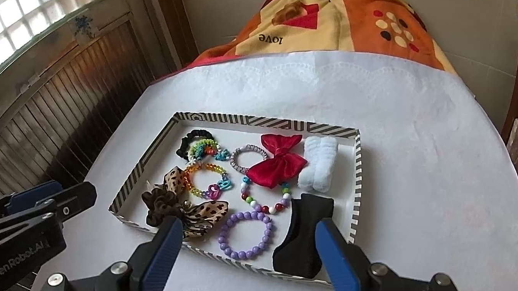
[request] After turning the image a quarter turn counterclockwise, would the white scrunchie at pixel (320, 148) sit above or below the leopard bow scrunchie at pixel (162, 201)?
[reply] above
[request] Suppose a toss meant for the red bow hit the leopard bow scrunchie at pixel (162, 201) instead. Did it go wide to the left or right of the target, as seen by the camera?
[reply] left
[request] With y pointing up, when moving the mouse from the leopard bow scrunchie at pixel (162, 201) to the white scrunchie at pixel (320, 148), is the vertical offset negative or positive?
[reply] positive
